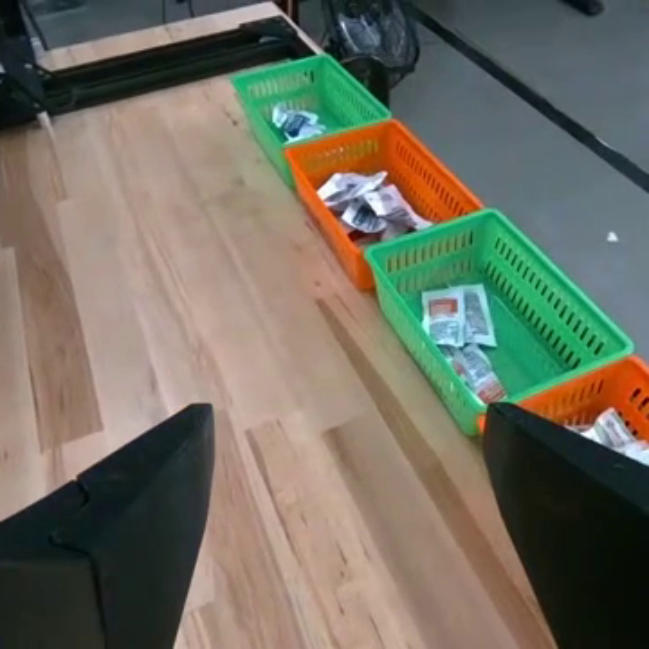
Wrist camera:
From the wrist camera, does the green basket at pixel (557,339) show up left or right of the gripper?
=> right
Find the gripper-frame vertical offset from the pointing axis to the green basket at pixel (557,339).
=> down: 9.7 cm
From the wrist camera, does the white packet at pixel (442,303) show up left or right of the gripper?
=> right
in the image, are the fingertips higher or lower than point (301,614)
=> higher
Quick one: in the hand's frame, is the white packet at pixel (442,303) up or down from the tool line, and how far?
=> down: 8.5 cm
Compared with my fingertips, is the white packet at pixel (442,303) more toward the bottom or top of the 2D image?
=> top
